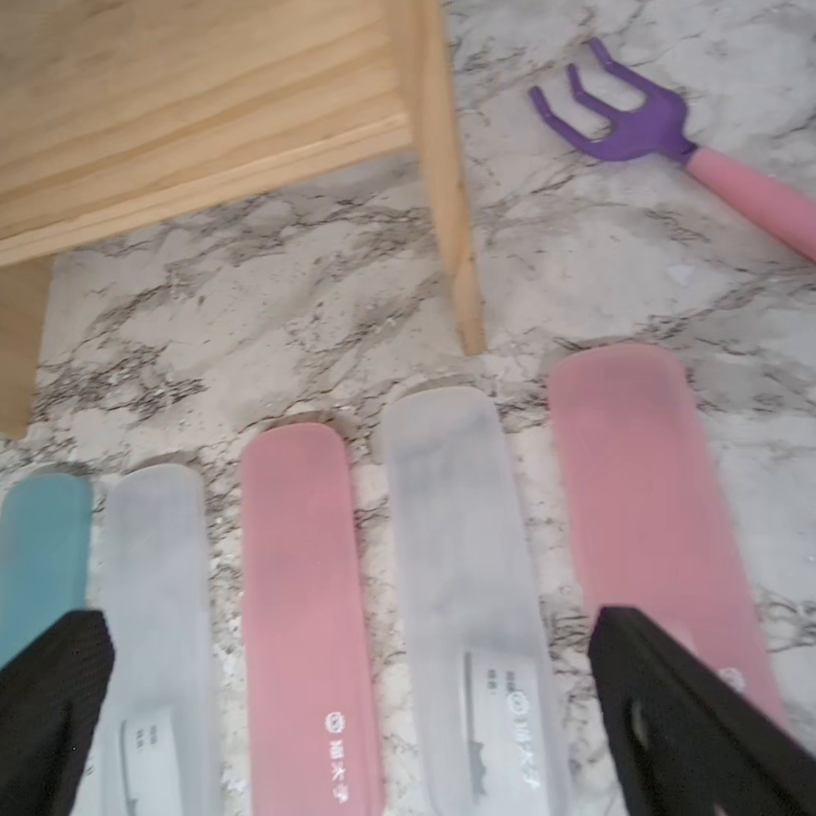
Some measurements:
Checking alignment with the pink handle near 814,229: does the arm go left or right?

Easy: right.

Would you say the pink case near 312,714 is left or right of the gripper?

Left, no doubt.

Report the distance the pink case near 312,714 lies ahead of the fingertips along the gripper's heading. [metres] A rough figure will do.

Looks like 0.12 m.

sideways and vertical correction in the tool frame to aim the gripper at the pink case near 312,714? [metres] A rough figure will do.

Go 0.01 m to the left and 0.23 m down.

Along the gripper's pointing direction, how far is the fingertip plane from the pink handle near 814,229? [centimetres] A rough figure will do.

24 cm from the fingertips.

